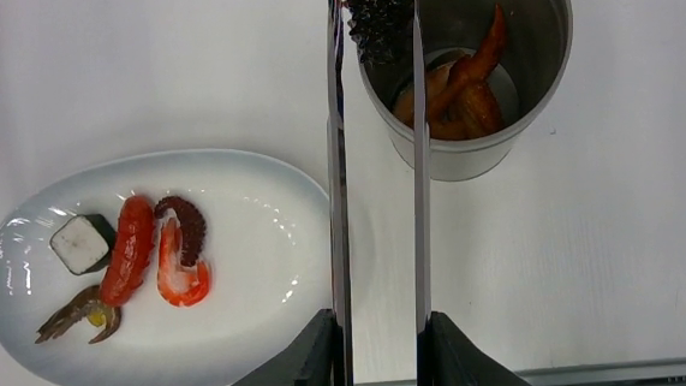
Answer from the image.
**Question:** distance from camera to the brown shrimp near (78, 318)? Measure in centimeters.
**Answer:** 40.2

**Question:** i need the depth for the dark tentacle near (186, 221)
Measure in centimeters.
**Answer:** 38.4

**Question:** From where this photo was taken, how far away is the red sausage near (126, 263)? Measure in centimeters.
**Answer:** 38.1

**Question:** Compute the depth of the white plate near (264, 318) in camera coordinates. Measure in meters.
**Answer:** 0.395

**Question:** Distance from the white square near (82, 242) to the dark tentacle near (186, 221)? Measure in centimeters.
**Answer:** 8.7

